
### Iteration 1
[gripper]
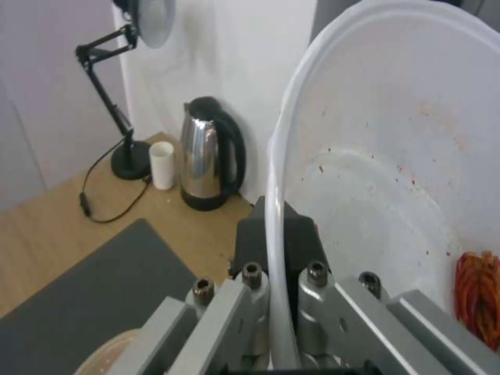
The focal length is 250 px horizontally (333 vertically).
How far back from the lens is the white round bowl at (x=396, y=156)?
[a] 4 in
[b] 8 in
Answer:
b
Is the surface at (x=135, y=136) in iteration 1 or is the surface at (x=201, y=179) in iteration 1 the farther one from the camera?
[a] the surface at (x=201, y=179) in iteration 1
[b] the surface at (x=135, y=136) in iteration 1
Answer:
b

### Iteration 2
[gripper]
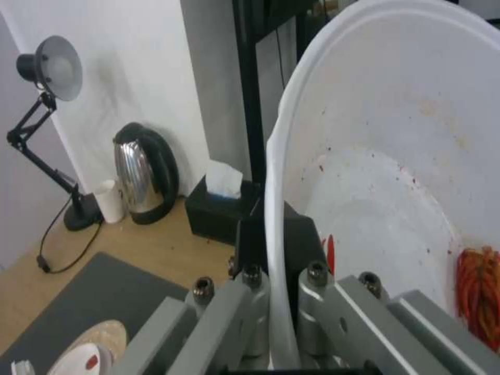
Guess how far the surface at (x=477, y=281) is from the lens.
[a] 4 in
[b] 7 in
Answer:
b
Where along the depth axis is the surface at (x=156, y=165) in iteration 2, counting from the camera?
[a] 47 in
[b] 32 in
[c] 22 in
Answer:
b

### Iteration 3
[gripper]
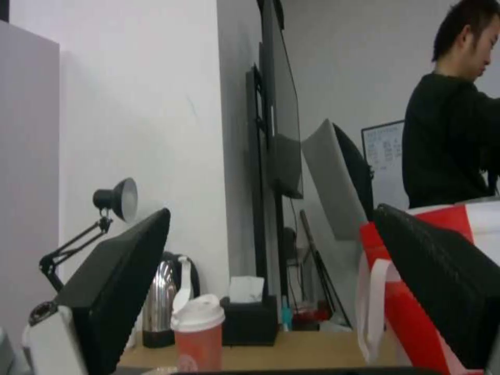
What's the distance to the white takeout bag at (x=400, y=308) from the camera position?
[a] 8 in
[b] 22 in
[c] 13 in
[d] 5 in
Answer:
c

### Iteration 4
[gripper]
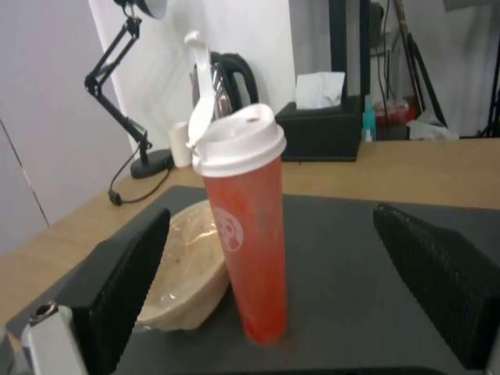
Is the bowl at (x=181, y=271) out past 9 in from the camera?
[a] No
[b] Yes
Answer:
b
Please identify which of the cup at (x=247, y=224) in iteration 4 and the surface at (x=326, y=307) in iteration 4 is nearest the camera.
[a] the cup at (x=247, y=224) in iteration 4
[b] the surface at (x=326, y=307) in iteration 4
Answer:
a
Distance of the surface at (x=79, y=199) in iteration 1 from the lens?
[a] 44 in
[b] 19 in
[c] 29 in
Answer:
c
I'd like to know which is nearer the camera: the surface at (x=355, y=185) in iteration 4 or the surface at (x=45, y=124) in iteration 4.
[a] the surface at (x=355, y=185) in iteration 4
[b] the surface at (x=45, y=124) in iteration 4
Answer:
a
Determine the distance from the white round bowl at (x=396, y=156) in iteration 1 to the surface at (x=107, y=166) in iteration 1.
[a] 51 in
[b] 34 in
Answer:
b
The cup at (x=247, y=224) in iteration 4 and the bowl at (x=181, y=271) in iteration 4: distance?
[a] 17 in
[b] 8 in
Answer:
b
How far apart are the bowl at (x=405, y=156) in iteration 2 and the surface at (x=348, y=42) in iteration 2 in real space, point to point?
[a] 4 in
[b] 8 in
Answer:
a
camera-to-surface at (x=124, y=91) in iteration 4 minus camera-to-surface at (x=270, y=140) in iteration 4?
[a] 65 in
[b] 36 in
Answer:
b
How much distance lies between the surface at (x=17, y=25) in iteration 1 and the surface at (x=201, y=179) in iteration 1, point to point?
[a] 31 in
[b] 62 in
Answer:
a
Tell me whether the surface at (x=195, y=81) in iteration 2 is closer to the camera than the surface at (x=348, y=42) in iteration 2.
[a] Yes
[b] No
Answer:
b
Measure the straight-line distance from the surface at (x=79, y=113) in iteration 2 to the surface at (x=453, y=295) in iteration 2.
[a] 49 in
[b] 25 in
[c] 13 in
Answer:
a
